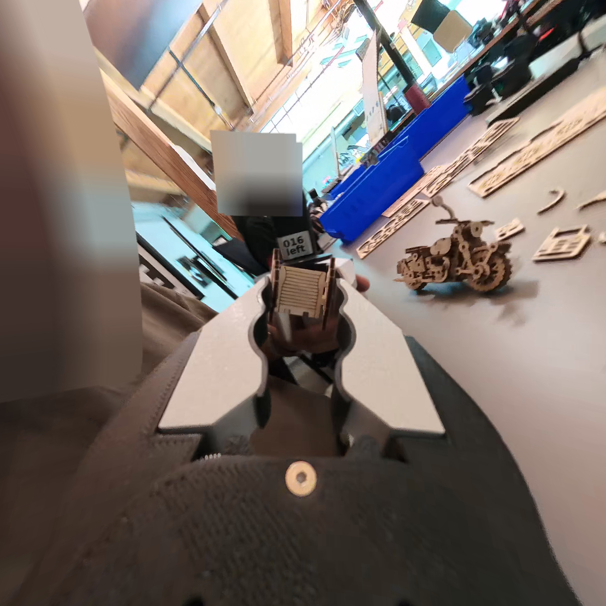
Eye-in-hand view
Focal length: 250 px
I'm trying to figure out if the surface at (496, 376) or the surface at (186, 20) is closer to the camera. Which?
the surface at (496, 376)

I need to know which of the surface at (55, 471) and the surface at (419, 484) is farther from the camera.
the surface at (55, 471)

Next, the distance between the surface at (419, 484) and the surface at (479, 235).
23.7 cm

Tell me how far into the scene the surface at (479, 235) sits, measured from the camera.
22.2 cm

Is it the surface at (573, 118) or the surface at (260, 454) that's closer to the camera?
the surface at (260, 454)

